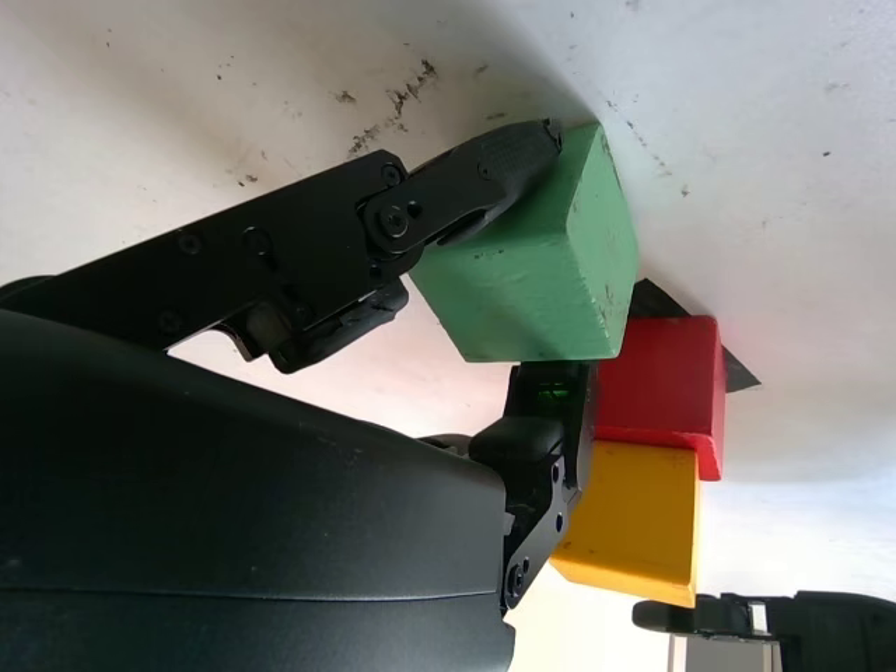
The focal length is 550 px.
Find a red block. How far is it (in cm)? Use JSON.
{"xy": [661, 391], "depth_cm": 19.6}
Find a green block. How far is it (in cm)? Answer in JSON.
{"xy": [536, 287], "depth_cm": 12.7}
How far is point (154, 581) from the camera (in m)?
0.051
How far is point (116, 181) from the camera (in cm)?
23.6
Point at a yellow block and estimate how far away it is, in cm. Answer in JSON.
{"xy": [630, 542], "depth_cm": 18.3}
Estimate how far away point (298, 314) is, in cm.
8.5
